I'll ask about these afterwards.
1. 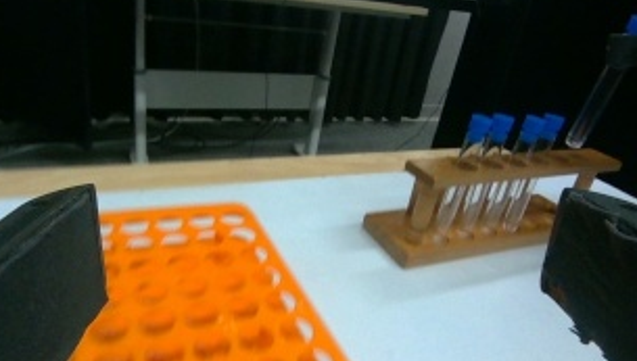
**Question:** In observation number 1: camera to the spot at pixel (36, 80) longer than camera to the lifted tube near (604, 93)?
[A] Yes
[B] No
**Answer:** A

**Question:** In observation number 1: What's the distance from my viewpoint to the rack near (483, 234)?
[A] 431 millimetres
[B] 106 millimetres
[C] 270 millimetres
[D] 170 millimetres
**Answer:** A

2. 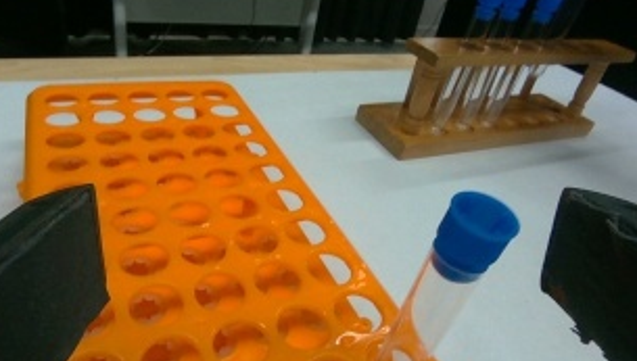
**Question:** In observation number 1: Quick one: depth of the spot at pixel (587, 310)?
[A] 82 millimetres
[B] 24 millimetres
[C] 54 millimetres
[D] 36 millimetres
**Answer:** A

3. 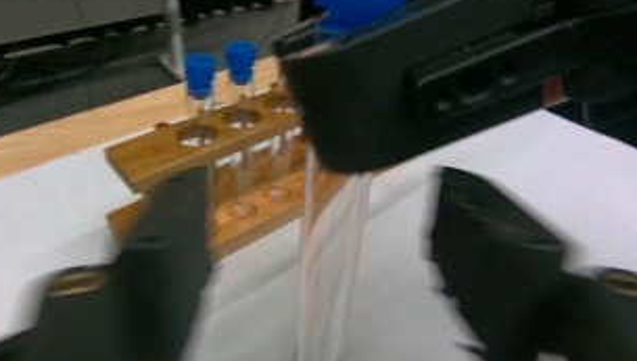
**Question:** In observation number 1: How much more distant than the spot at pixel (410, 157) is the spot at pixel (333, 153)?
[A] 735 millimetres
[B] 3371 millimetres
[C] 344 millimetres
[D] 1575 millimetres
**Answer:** D

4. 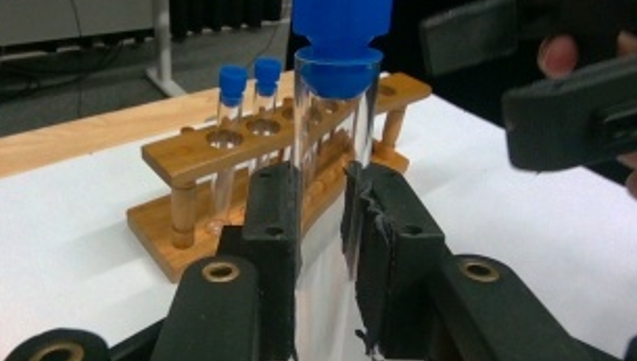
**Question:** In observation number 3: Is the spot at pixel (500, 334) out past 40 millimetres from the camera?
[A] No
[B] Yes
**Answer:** B

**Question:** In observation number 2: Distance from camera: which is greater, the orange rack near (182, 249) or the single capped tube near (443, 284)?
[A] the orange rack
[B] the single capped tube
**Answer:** A

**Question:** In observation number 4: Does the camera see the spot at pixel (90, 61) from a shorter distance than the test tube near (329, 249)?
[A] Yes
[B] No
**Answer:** B

